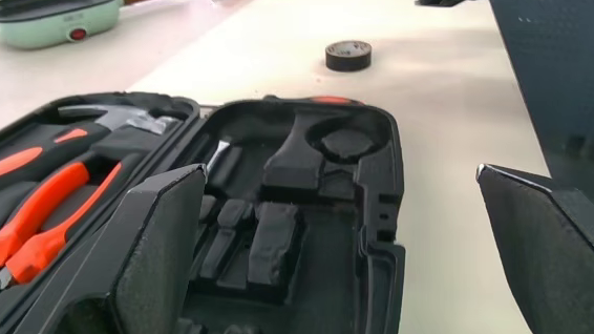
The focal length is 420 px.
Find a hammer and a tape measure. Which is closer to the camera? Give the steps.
Hammer: at (30, 164), depth ≈ 26.7 cm
Tape measure: at (345, 56), depth ≈ 44.0 cm
Compare the depths: 26.7 < 44.0
Answer: hammer
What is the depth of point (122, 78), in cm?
46.7
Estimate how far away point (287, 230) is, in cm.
21.3
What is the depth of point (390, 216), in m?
0.207
